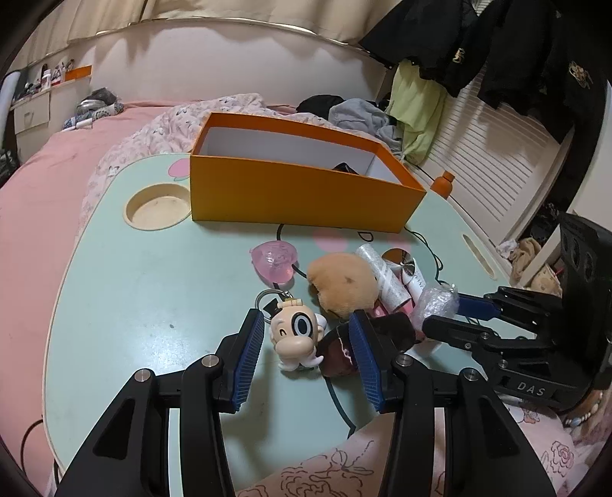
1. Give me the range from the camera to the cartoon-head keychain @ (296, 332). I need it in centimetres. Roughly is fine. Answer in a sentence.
The estimated depth of the cartoon-head keychain @ (296, 332) from the camera is 12 cm.
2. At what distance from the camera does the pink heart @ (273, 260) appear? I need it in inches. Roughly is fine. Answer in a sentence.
Looking through the camera, the pink heart @ (273, 260) is about 7 in away.
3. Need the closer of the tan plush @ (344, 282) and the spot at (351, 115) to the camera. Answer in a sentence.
Between the tan plush @ (344, 282) and the spot at (351, 115), the one more in the foreground is the tan plush @ (344, 282).
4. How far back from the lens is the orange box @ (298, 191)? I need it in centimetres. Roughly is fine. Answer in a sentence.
Seen from the camera, the orange box @ (298, 191) lies at a depth of 20 cm.
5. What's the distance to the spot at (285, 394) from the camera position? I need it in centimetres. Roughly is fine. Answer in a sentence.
The depth of the spot at (285, 394) is 12 cm.
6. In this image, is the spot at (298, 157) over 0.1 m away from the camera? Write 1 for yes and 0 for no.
1
